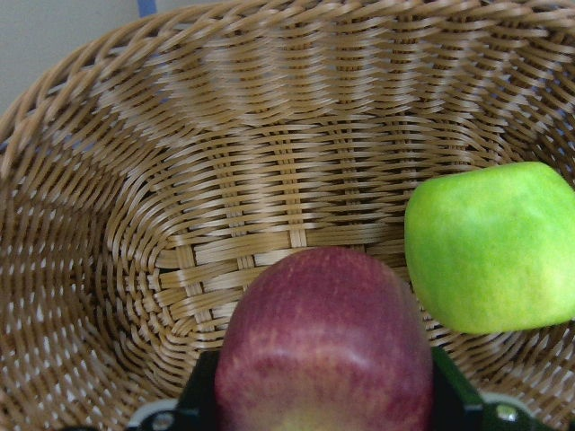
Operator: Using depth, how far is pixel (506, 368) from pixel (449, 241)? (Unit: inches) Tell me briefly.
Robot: approx 4.7 inches
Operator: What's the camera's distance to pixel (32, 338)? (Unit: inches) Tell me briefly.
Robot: Roughly 7.5 inches from the viewpoint.
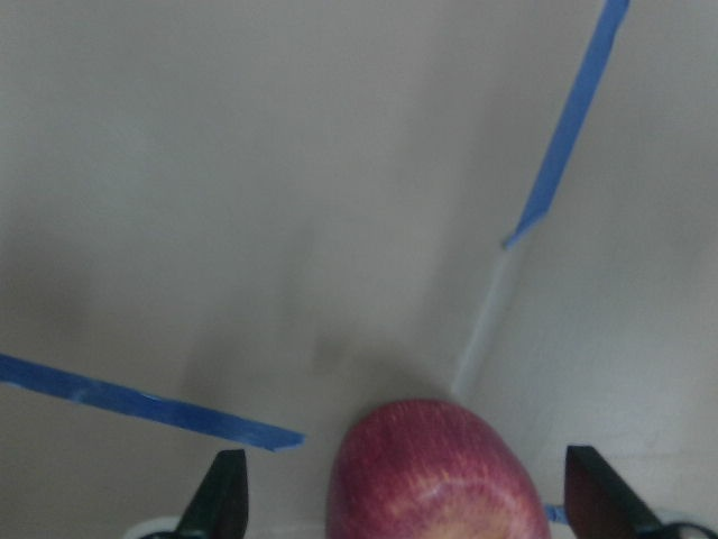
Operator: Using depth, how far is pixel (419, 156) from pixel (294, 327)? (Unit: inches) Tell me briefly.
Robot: approx 3.1 inches
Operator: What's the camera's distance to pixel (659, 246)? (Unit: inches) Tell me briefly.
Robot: Roughly 8.6 inches from the viewpoint.
